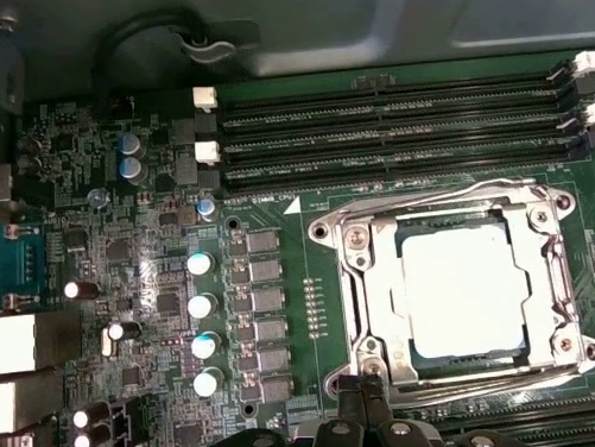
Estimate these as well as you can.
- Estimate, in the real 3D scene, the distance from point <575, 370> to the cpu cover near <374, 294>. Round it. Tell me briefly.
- Looks like 8 cm.
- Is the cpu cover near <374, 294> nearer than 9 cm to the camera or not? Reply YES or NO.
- NO
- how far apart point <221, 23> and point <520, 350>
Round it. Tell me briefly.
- I get 15 cm.
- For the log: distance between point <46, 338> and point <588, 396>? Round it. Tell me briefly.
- Approximately 19 cm.
